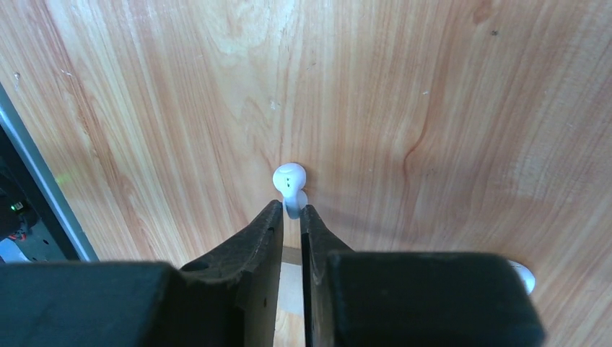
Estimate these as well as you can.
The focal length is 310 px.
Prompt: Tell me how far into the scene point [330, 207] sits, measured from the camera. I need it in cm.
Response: Around 16.0 centimetres.

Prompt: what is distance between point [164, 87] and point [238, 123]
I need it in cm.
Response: Around 4.2 centimetres.

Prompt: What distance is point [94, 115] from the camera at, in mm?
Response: Around 181 millimetres.

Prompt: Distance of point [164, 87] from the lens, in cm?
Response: Around 15.3 centimetres.

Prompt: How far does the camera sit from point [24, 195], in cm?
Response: Around 24.7 centimetres.

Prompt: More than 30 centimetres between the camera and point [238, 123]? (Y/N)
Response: N.

